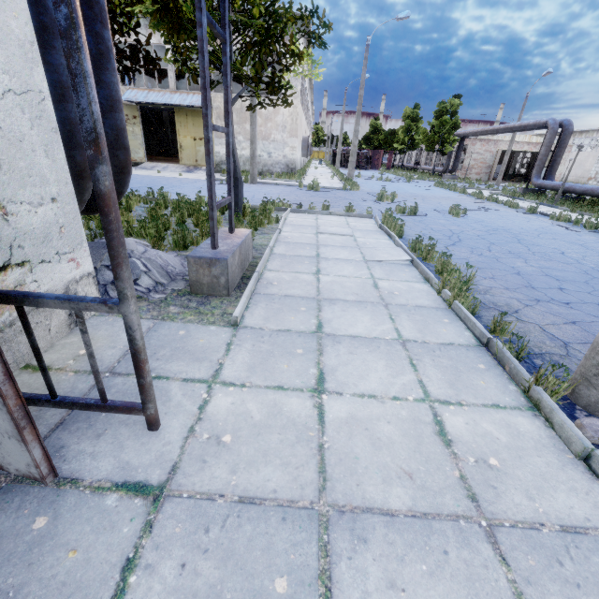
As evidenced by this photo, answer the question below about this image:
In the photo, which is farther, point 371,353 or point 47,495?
point 371,353

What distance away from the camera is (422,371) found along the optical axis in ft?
10.3

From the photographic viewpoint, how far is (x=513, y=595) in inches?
60.7

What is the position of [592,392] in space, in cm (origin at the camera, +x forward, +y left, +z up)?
(271, -266, -84)

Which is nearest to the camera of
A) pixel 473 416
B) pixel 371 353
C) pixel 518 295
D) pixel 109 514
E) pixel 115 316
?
pixel 109 514

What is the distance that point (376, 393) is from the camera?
2.80 m

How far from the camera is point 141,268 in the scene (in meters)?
4.47

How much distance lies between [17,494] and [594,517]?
3615 millimetres

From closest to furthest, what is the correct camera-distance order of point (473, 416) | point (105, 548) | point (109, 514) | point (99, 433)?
point (105, 548), point (109, 514), point (99, 433), point (473, 416)

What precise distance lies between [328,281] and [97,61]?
4.55 metres

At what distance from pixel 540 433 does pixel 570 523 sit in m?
0.75

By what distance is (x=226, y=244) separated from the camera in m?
4.67

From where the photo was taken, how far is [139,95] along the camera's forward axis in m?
21.2

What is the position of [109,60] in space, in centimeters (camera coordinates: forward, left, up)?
(424, 268, 339)

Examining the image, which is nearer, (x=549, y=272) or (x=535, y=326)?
(x=535, y=326)

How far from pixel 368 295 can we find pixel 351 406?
2449 mm

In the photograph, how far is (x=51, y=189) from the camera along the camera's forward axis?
297cm

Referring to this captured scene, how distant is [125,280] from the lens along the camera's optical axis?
173 cm

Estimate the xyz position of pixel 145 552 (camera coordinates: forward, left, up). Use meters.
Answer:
(1.60, 0.82, -1.35)

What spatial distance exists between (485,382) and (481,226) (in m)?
9.57

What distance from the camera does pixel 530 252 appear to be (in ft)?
26.0

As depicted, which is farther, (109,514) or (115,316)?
(115,316)

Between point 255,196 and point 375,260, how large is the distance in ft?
30.5
